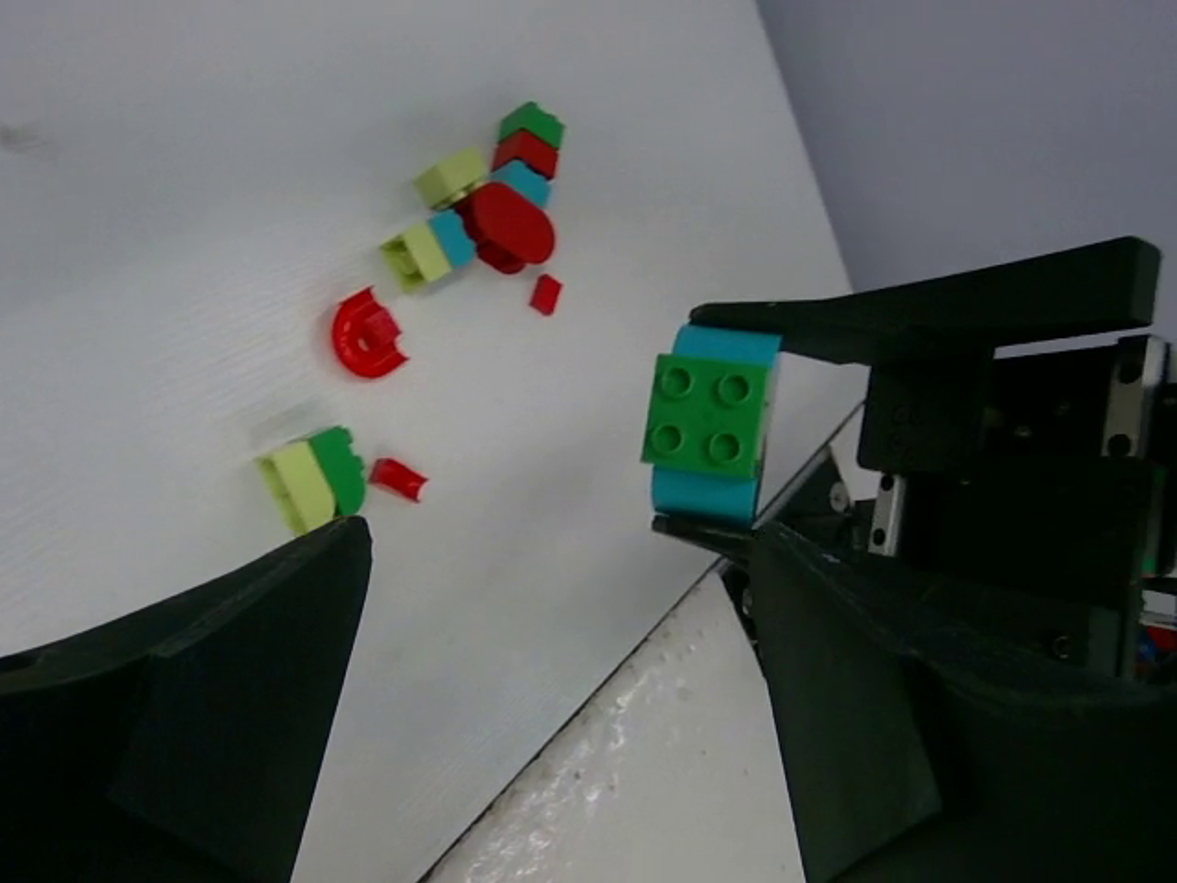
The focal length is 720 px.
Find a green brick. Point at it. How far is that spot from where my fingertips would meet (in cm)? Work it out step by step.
Where the fingertips would meet: at (555, 535), depth ≈ 14.9 cm
Green brick: at (705, 427), depth ≈ 19.6 cm
Ahead = object depth - fingertip depth = 19.6 - 14.9 = 4.7 cm
Right of the fingertips ≈ 3.9 cm
Down from the fingertips ≈ -2.4 cm
Straight-line distance = sqrt(ahead^2 + right^2 + down^2) = sqrt(4.7^2 + 3.9^2 + (-2.4)^2) = 6.6 cm
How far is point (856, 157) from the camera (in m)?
0.733
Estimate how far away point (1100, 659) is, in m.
0.168
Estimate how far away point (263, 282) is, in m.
0.382
